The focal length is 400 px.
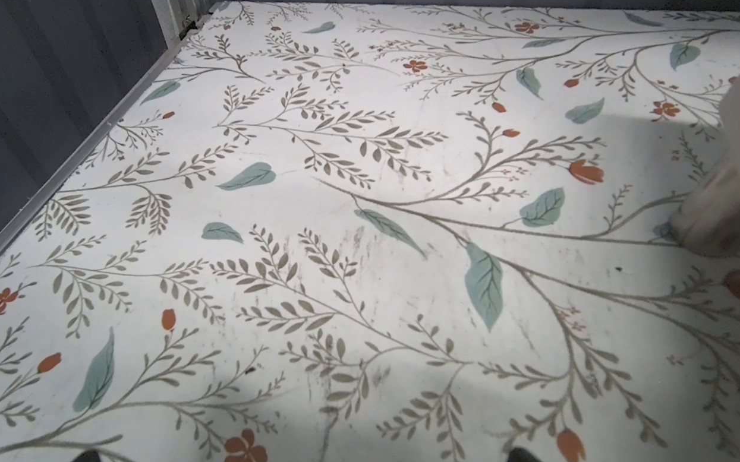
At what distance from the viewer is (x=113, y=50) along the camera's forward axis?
1.088ft

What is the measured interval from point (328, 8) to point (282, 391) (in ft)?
1.018

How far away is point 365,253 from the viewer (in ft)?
0.613

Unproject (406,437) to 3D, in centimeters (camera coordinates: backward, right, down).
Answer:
(-13.9, 1.1, 6.6)

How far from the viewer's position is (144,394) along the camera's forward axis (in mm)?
140

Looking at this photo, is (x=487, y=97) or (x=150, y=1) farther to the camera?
(x=150, y=1)

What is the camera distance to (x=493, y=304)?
0.568 feet

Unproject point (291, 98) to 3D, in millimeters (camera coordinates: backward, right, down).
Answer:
(-264, -54, -82)

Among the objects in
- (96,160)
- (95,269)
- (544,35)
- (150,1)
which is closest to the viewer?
(95,269)

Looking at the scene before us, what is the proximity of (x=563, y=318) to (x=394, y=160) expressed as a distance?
0.354ft

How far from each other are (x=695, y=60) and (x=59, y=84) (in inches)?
17.33

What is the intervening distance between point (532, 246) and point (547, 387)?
2.40 inches

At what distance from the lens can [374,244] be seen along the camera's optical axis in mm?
190

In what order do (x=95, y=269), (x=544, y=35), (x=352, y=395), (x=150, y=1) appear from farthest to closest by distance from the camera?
1. (x=150, y=1)
2. (x=544, y=35)
3. (x=95, y=269)
4. (x=352, y=395)

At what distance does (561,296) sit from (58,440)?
7.92 inches

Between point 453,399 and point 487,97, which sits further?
point 487,97

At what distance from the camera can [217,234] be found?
0.625 feet

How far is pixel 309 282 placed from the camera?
0.575 ft

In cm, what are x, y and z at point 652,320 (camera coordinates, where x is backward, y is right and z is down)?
(-17.3, 10.5, 3.2)

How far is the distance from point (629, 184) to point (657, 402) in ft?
0.341

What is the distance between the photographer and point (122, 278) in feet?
0.561

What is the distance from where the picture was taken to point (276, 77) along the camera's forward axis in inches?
11.05

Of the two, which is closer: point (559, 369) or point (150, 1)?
point (559, 369)
